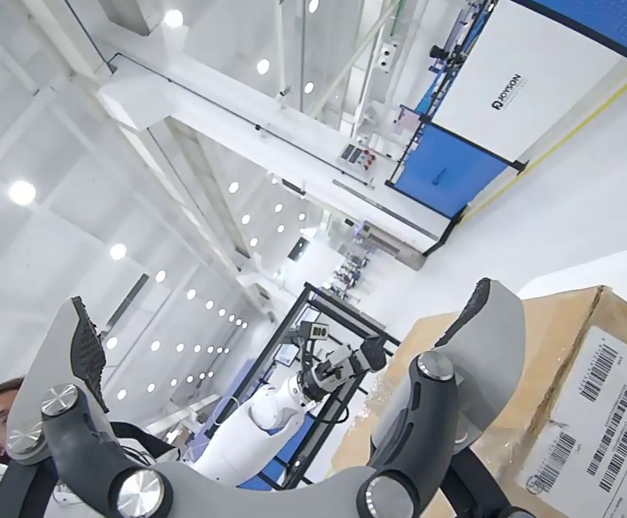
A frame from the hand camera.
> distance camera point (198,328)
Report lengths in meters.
Maybe 5.6 m.
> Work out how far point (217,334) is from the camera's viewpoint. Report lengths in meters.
Maybe 5.7 m.
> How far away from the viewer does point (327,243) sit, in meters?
Its depth is about 5.1 m.
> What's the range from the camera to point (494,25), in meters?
The depth is 2.6 m.
